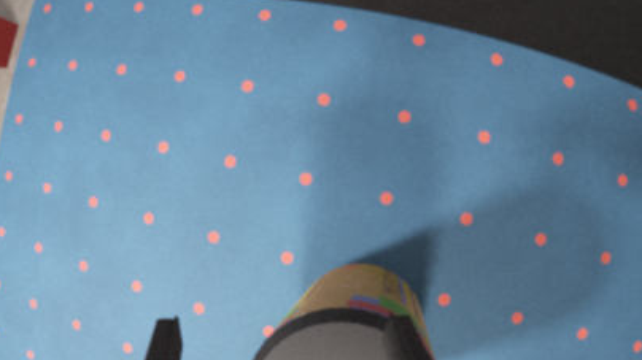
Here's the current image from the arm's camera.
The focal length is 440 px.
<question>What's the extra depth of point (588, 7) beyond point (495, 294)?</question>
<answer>about 43.1 cm</answer>
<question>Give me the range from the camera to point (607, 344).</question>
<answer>about 22.5 cm</answer>
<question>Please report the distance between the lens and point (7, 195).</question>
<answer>about 29.2 cm</answer>
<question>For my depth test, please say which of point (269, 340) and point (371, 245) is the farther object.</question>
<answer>point (371, 245)</answer>
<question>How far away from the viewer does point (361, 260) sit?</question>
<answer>about 25.1 cm</answer>
